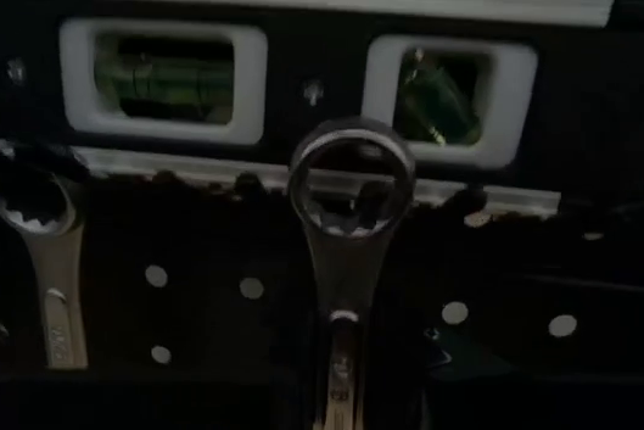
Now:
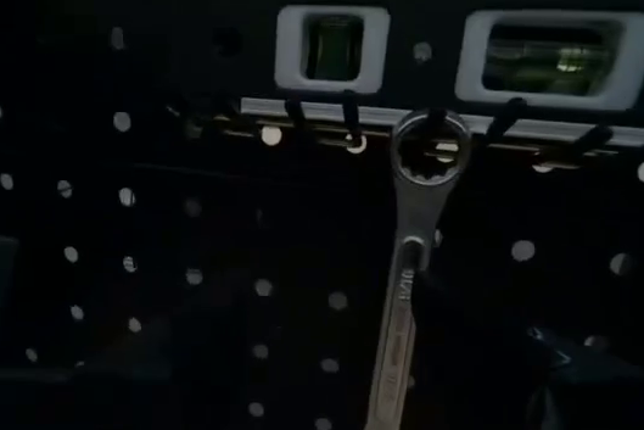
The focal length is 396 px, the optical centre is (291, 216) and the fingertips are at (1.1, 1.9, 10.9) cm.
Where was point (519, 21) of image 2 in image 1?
[123, 31]
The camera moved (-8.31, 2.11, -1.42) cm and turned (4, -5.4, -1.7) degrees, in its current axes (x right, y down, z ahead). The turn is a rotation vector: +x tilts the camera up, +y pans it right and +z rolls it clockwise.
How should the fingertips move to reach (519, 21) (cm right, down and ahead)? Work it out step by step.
Match in image 1: (123, 31)
Lens distortion: small
Corrected for the turn = (123, 31) rotated by (-4, 5.4, 1.7) degrees = (174, 65)
Shift in x = 174 − 519 = -345 px
Pixels from centre = 174 − 291 = -117 px
Depth = (focal length × move right − pixels from centre × move ahead) ÷ shift = (396 × (-8.31) − (-117) × (-1.42)) ÷ (-345) = (-3290.76 − 166.14) ÷ (-345) = -3456.9 ÷ (-345) = 10.0 cm
Right of the camera = (x − centre x) × depth ÷ focal length = (519 − 291) × 10.0 ÷ 396 = 5.8 cm
Down from the camera = (y − centre y) × depth ÷ focal length = (21 − 216) × 10.0 ÷ 396 = -4.9 cm
Offset = (right, down, depth) − fingertips = (5.8, -4.9, 10.0) − (1.1, 1.9, 10.9) = (4.7, -6.8, -0.9) cm
If I closed now, would that point be between the fingertips? no
